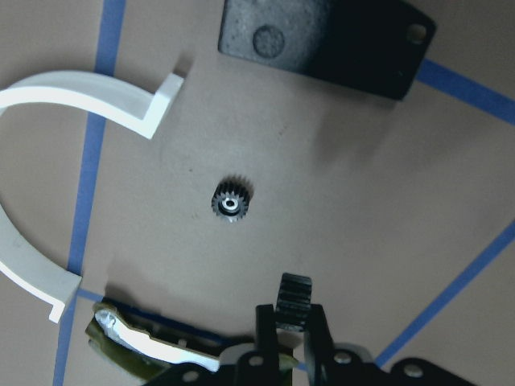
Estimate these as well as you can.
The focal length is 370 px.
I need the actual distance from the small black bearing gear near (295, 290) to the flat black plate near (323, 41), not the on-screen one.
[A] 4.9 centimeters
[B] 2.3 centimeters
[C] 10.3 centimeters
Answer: C
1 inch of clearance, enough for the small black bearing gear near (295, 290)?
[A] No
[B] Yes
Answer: B
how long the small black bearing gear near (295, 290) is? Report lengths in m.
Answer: 0.022 meters
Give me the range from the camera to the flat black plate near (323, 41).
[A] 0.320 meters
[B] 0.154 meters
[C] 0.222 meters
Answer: B
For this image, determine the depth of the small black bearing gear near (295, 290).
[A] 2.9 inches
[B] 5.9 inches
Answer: B
